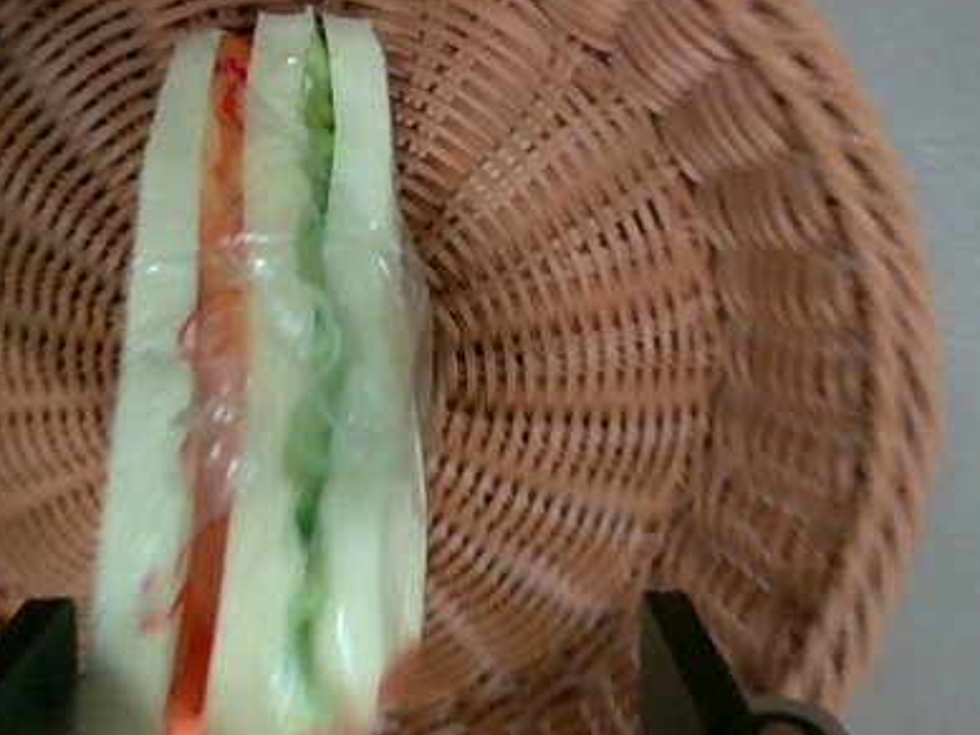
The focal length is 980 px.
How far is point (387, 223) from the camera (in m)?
0.18
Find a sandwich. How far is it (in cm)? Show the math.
Position in the image: (266, 415)
Opposite edges: (121, 378), (424, 415)
Apparent size = sqrt((424 - 121)^2 + (415 - 378)^2) = 305 px
Real size: about 5.2 cm
Depth = focal length * real size / apparent size = 980 * 5.2 / 305 = 16.7 cm
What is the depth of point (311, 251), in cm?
16.9
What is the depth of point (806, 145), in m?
0.20
